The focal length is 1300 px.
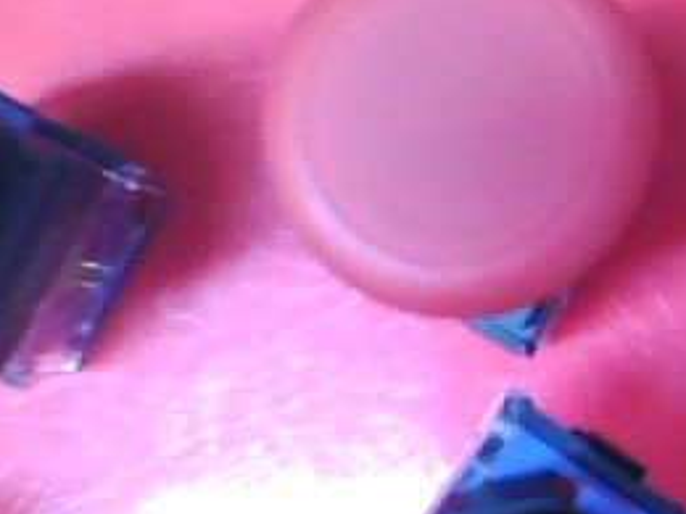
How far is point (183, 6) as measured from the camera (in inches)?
8.39

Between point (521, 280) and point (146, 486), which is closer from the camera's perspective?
point (521, 280)

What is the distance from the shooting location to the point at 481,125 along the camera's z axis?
124 mm

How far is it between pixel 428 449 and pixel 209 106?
0.212ft

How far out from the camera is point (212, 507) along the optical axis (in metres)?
0.204

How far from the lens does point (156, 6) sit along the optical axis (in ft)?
0.702

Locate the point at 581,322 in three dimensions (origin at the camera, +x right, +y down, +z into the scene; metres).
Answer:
(0.036, 0.010, 0.195)

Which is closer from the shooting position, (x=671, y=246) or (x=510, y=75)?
(x=510, y=75)

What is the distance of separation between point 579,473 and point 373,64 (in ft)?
0.146

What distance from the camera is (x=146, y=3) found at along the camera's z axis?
0.703ft

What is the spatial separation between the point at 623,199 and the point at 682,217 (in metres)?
0.076

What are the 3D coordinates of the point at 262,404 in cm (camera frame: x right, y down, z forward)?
(-1.3, 2.3, 20.4)

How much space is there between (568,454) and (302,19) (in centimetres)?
5.0

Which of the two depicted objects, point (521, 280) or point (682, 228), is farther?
point (682, 228)

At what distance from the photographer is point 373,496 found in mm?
199

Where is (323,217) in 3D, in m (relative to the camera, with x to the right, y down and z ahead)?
(-0.002, -0.004, 0.127)

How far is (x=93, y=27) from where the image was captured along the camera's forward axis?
21.6 cm

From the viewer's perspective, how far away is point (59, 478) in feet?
0.688

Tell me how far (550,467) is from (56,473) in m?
0.107

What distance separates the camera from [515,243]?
0.123m

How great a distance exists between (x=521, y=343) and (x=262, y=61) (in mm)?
65
